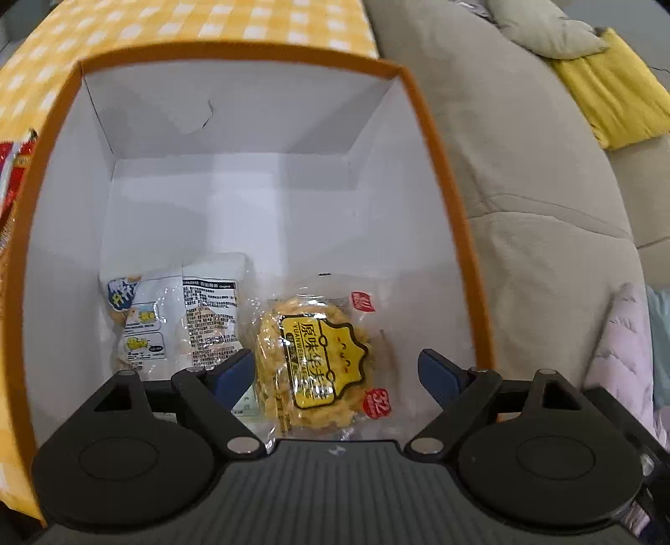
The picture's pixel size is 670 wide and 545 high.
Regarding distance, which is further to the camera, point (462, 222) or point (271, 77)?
point (271, 77)

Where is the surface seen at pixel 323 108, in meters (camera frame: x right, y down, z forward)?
(-0.009, -0.120, 0.196)

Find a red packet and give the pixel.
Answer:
(15, 167)

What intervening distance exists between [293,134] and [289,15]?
26.2 cm

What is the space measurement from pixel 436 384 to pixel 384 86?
0.597 feet

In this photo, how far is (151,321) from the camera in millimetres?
152

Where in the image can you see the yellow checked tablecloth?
(125, 29)

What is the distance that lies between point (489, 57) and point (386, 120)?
543mm

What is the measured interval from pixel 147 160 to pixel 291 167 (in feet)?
0.391

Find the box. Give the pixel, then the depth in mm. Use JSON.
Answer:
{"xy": [443, 176], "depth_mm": 149}

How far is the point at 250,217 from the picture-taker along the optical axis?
0.725 feet

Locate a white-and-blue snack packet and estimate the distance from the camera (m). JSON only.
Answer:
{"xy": [176, 318], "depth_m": 0.158}

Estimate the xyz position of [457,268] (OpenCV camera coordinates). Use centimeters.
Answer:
(6.0, -0.5, 14.6)

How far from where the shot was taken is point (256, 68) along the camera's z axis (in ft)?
0.494

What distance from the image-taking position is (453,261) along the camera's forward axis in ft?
0.487

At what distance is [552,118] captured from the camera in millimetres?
471

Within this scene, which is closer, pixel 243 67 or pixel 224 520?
pixel 224 520

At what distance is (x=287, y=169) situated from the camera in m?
0.239

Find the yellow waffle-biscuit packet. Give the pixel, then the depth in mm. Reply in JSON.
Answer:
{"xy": [322, 360], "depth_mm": 175}

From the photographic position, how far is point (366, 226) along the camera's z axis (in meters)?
0.234

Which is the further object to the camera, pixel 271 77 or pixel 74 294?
pixel 271 77

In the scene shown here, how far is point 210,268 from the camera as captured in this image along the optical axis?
192 millimetres
